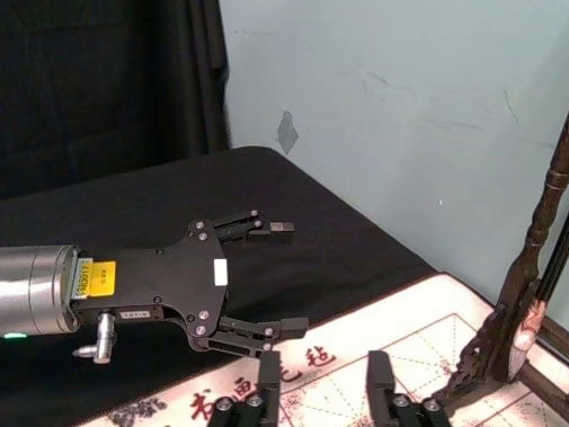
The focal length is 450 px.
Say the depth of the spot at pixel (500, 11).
0.372 m
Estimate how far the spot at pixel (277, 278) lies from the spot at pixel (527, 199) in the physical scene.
0.264 m
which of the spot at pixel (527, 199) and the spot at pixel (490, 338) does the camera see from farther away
the spot at pixel (527, 199)
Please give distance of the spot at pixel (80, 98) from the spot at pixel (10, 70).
0.111 m
